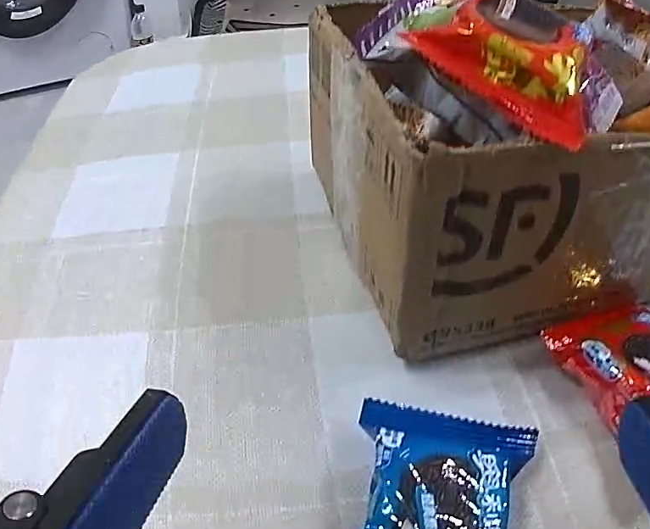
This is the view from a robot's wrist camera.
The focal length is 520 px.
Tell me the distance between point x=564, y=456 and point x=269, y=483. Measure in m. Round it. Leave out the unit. 0.14
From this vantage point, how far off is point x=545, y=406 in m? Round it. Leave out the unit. 0.24
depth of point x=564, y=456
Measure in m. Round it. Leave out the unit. 0.22
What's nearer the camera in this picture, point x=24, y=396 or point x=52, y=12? point x=24, y=396
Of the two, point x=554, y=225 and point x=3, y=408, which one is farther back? point x=3, y=408
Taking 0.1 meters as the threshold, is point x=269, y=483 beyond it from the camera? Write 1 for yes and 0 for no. 1
